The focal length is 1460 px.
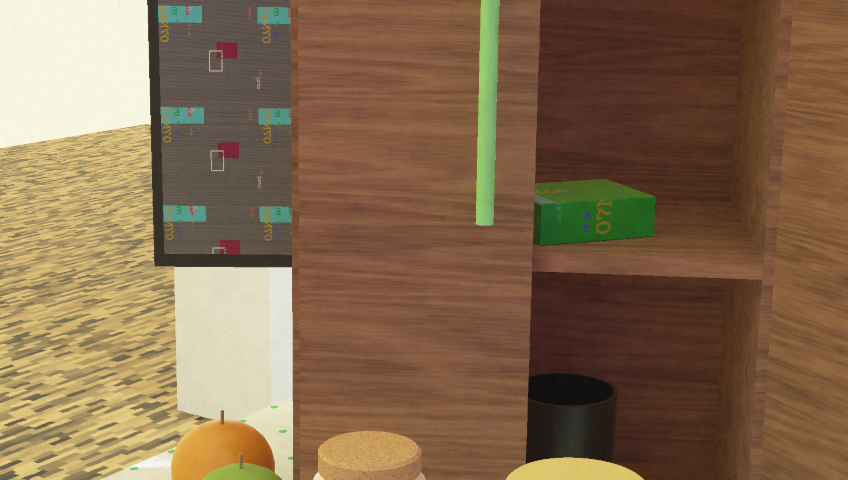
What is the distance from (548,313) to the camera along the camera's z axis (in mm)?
1138

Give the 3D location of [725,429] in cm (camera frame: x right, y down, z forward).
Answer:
(22.4, 14.1, 108.7)

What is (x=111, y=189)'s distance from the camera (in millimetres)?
5694

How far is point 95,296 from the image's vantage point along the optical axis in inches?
163.61

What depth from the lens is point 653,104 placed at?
1095 mm

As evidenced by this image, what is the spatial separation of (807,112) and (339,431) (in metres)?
0.359

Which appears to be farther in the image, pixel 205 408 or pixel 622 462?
pixel 205 408

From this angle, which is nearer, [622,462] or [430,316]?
[430,316]

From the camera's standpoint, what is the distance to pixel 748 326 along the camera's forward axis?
98.1 centimetres

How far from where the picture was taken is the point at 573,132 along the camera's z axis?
3.626ft

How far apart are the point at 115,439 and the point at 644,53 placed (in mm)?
2201

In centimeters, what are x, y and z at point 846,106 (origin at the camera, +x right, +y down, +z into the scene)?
(24.7, -7.8, 85.5)

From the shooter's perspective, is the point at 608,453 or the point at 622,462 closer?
the point at 608,453

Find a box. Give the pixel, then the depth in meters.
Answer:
(590, 212), 0.959 meters

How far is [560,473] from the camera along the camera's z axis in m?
0.779

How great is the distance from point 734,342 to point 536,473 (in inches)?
12.70

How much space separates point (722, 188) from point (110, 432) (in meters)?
2.227

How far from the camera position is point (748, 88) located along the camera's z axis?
1.024 metres
